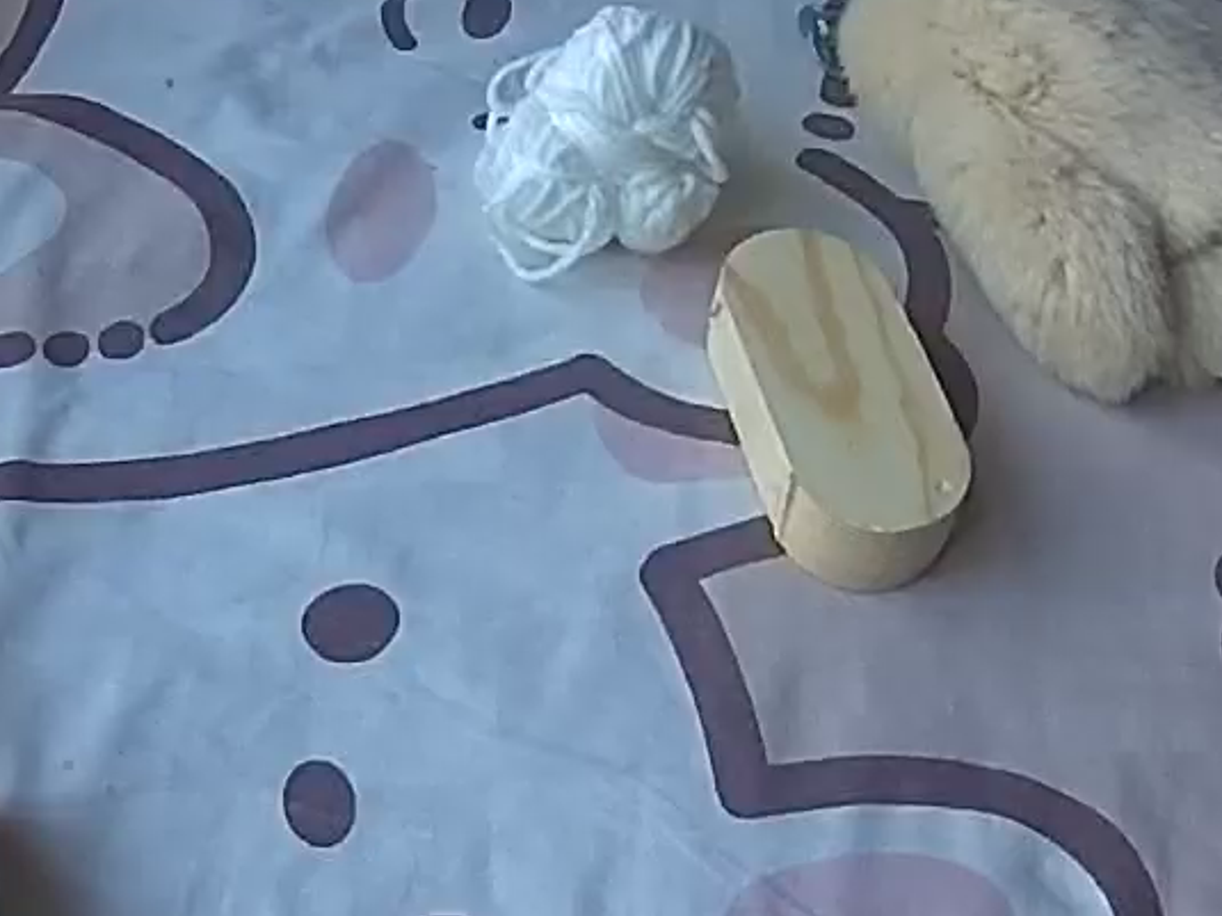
Operator: Would tapping the furry cream paw toy from the left move it closer to the middle of the image?
(A) no (B) yes
Robot: A
Operator: If this photo were rotated a full 360 degrees, would the furry cream paw toy end up to the right or left of the white yarn ball?
(A) right (B) left
Robot: A
Operator: A pointer held at the white yarn ball should indicate the oval wooden block seen at (843,410). Which way in the image does it aim horizontally, right or left?
(A) right (B) left
Robot: A
Operator: Suppose a haze effect is added that grows stronger toward the bottom of the picture; which of the furry cream paw toy or the oval wooden block seen at (843,410) looks hazier?
(A) the furry cream paw toy (B) the oval wooden block
Robot: B
Operator: Sweeping a ruler's edge bottom-to-top across the picture, which object does it meet first, the oval wooden block seen at (843,410) or the furry cream paw toy?
(A) the furry cream paw toy (B) the oval wooden block
Robot: B
